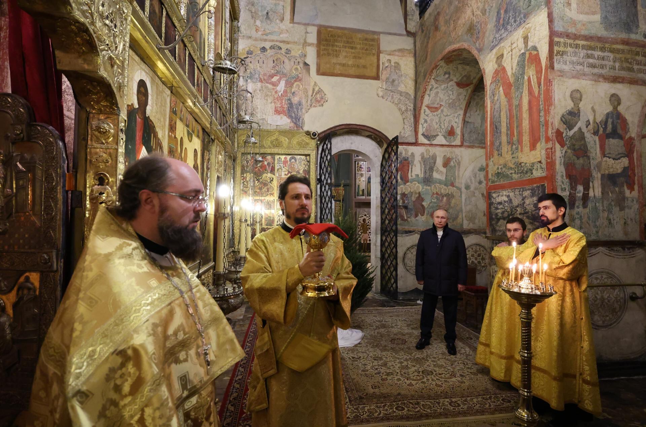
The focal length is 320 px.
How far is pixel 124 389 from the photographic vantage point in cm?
105

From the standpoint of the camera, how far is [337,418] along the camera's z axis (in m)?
2.38

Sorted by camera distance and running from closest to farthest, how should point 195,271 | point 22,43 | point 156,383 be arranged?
1. point 156,383
2. point 22,43
3. point 195,271

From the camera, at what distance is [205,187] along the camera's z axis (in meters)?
5.46

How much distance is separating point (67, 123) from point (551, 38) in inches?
245

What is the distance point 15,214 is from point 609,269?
6.80 m

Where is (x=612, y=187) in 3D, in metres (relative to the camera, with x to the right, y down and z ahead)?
(4.37, -0.39, 4.88)

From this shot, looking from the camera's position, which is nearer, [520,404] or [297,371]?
[297,371]

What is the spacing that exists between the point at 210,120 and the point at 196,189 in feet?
14.4

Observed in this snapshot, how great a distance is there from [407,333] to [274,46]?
861 centimetres

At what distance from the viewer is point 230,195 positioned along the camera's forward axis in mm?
8070

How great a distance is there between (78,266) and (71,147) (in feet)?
4.99

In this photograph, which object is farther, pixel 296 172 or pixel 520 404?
pixel 296 172

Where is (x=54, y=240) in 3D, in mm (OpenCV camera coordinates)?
(-1495, 151, 1797)

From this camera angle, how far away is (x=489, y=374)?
4.23 m

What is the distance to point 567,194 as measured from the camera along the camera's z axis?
4.80 m

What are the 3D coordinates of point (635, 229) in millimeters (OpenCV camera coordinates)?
(4758, 251, 4918)

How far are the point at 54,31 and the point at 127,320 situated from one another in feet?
4.91

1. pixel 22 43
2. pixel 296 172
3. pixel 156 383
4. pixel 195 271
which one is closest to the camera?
pixel 156 383

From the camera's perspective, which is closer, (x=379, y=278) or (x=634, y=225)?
(x=634, y=225)

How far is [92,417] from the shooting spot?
998 mm

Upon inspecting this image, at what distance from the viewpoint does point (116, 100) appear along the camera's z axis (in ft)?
6.14

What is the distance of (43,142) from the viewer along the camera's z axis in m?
1.75
